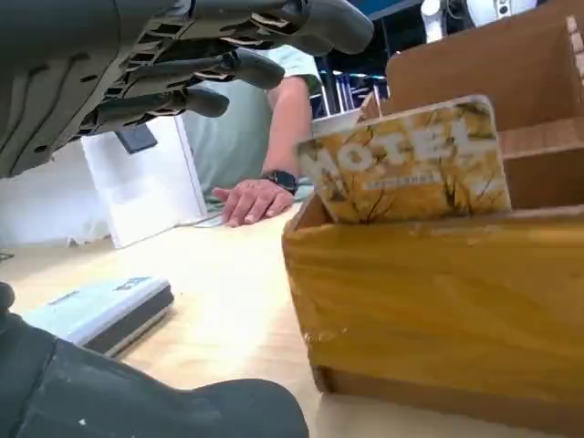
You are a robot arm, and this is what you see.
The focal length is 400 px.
Q: distance between point (574, 215) and point (345, 258), in metres? Tell me briefly.

~0.061 metres

Give me the range from the camera to point (345, 258). Measure in metres. Answer in a sentence.

The depth is 0.130 metres.

Along the viewing direction, how far away is point (393, 236), in metres? Tell me briefly.

About 0.122 metres.

Measure how far point (359, 337) and point (530, 255) are from each other. Measure in metres. Tell me briefly.

About 0.059 metres apart.

Now determine: point (359, 337) or point (530, 255), which is farther from the camera? Answer in a sentence.

The farther one is point (359, 337).

